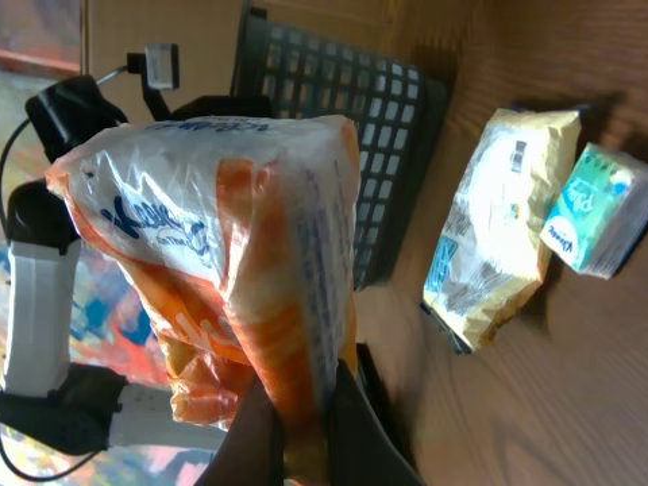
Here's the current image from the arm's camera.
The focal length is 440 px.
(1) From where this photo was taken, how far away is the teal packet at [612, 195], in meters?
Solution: ~0.260 m.
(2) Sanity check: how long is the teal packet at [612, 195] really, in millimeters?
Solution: ~75 mm.
